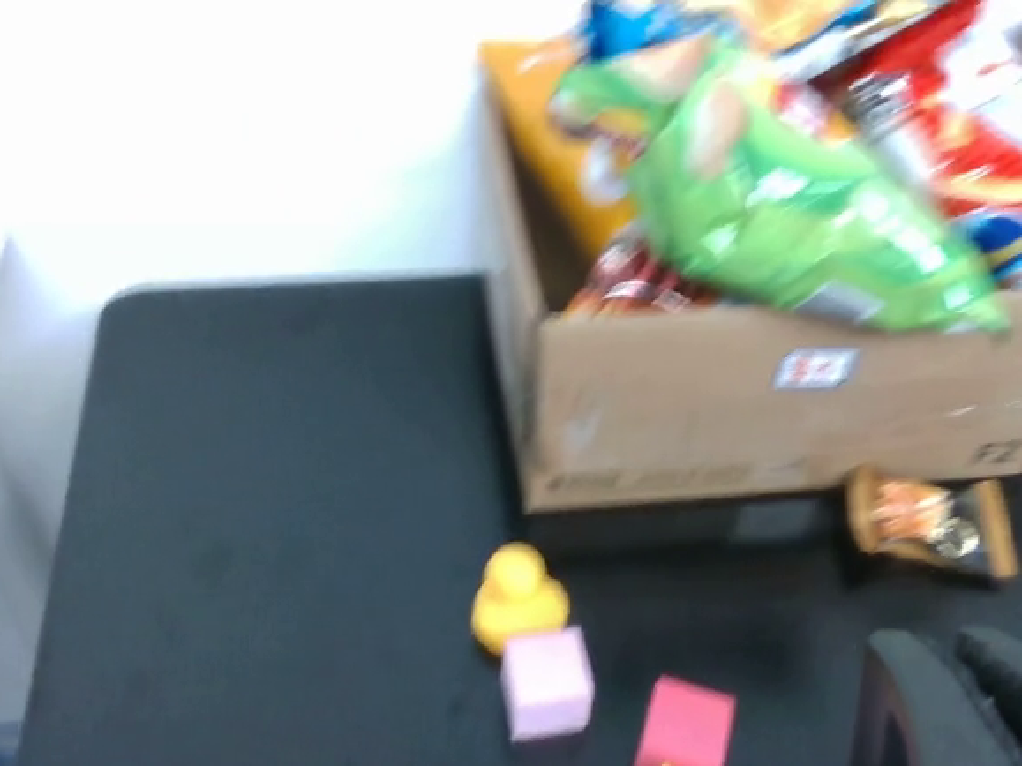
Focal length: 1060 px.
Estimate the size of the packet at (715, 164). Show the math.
True size ≈ 19.0 cm
Edges: (601, 64), (903, 329)
Size in the image = √((903 − 601)² + (329 − 64)²) = 402 px
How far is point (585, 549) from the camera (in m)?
0.59
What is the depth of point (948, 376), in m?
0.57
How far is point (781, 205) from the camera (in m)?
0.45
